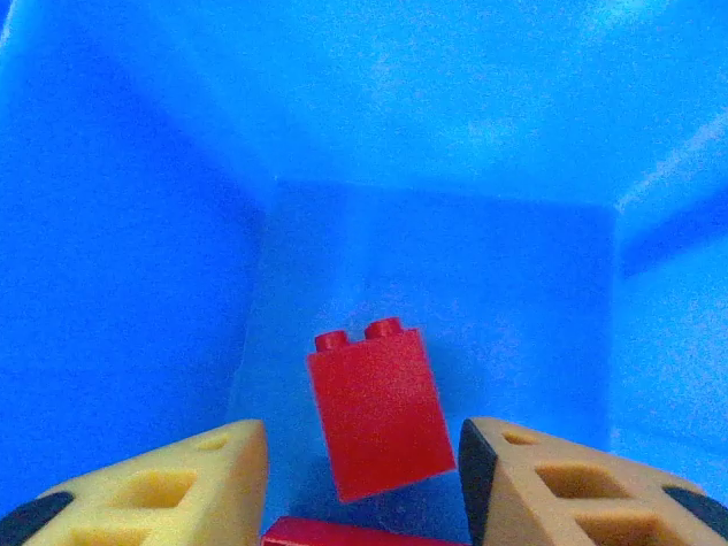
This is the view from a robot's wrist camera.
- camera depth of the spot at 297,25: 10 centimeters
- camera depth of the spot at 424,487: 15 centimeters
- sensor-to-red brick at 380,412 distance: 12 centimeters
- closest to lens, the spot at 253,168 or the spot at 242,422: the spot at 242,422
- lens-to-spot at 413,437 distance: 12 centimeters
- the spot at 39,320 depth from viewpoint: 8 centimeters
